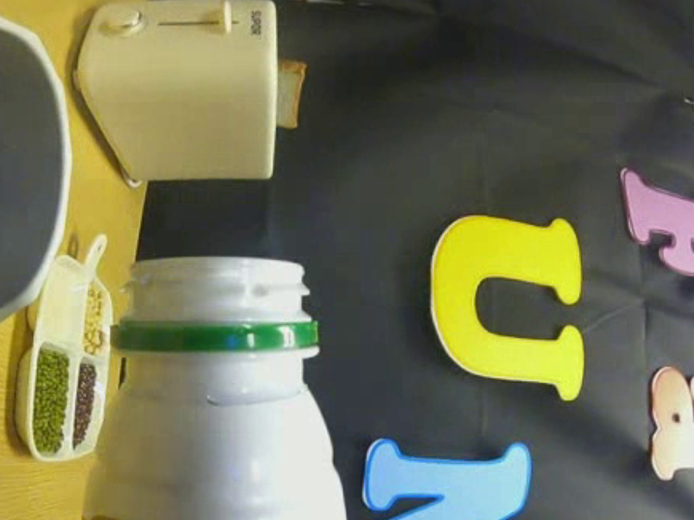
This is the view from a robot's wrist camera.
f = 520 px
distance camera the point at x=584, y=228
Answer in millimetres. 985 mm
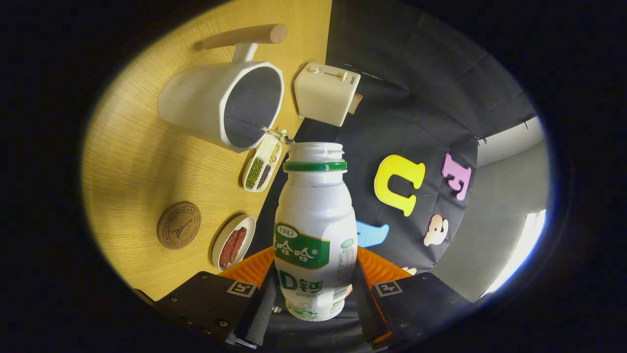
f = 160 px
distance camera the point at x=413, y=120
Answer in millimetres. 835 mm
